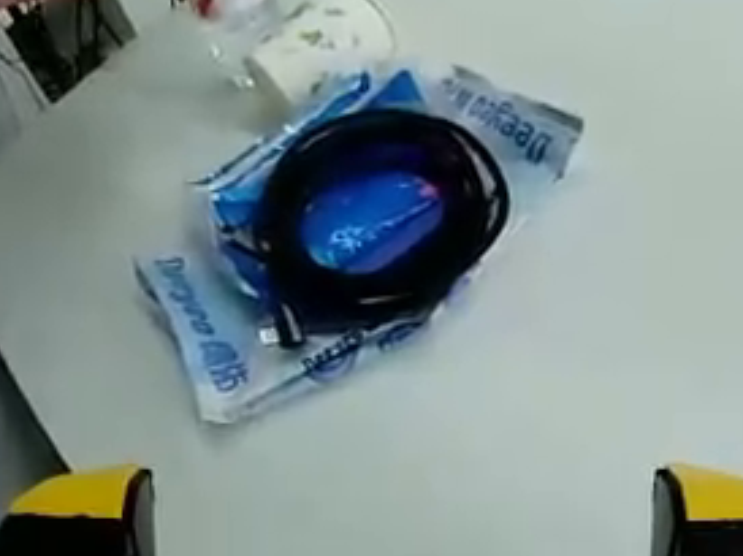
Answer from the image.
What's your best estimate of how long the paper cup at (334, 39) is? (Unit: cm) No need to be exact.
approx. 9 cm
